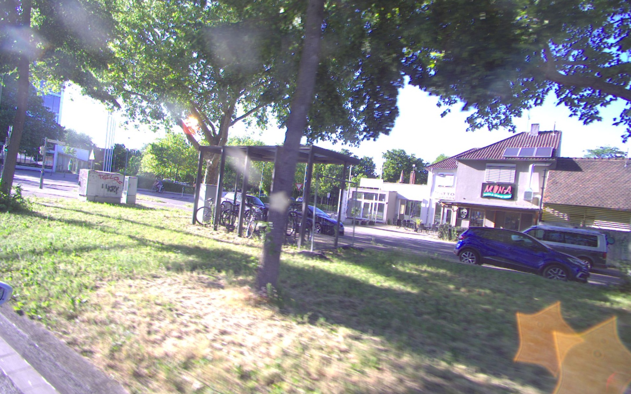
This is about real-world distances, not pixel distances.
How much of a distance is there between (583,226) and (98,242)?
2383 centimetres

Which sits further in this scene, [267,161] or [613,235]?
[613,235]

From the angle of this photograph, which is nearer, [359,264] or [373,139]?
[373,139]

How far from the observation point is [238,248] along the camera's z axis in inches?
314

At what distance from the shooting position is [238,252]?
719 cm

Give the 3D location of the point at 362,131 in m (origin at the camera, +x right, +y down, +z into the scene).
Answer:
(0.81, -1.26, 5.75)

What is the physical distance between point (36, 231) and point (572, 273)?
14128 mm

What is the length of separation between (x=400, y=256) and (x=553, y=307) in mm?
4107

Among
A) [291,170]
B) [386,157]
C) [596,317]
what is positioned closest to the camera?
[291,170]

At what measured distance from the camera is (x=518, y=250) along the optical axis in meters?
11.1

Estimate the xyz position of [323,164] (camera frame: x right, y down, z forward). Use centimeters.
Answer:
(22, -137, 1107)

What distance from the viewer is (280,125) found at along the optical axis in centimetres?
682

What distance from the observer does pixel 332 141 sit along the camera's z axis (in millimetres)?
16836

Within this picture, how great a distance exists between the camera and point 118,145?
215ft

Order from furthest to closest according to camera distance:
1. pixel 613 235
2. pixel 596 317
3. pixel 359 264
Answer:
pixel 613 235 → pixel 359 264 → pixel 596 317

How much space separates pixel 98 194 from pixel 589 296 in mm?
17468

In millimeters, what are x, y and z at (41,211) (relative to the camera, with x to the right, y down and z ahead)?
(-8789, 173, 10356)

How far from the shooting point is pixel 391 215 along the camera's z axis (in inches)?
1508

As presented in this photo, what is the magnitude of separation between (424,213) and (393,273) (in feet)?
104

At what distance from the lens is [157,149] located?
5974 centimetres

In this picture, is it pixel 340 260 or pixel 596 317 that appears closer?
pixel 596 317

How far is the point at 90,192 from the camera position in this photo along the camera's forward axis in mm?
14297

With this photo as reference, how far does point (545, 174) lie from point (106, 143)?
51969 millimetres
